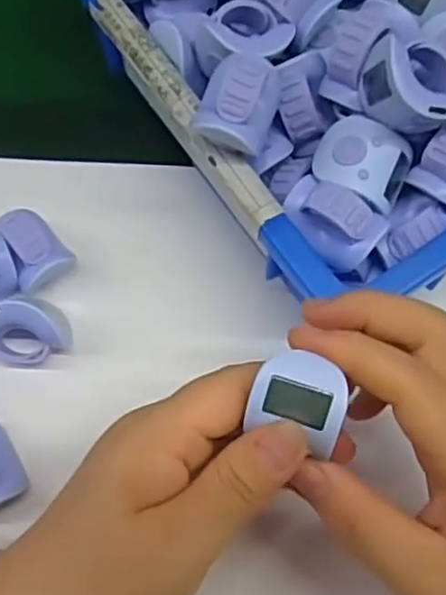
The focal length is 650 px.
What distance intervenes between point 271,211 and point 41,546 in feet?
0.496

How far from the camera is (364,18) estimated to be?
270mm

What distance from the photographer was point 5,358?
0.964ft

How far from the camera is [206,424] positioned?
211mm

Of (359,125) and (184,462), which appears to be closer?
(184,462)

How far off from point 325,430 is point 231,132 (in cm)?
12.2

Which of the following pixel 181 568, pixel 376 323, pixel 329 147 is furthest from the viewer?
pixel 329 147

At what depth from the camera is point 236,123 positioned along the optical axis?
255 millimetres

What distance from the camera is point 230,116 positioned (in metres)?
0.255

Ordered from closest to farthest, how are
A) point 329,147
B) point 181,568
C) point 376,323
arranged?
point 181,568
point 376,323
point 329,147

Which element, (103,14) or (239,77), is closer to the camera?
(239,77)

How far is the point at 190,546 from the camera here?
0.632ft

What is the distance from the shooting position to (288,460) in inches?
8.09

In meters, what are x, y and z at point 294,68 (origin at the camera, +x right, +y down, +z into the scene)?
(0.030, -0.097, 0.285)

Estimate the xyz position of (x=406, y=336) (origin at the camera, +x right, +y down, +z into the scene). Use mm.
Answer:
(63, 14, 223)

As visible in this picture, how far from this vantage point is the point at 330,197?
263mm

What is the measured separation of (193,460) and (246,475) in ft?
0.061

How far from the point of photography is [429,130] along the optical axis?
10.55 inches

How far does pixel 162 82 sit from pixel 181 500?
0.181 meters

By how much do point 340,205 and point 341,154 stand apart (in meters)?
0.025

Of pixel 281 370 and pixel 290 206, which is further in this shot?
pixel 290 206

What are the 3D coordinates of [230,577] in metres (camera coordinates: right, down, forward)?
(0.003, 0.122, 0.276)

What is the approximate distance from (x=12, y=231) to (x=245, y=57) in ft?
0.415
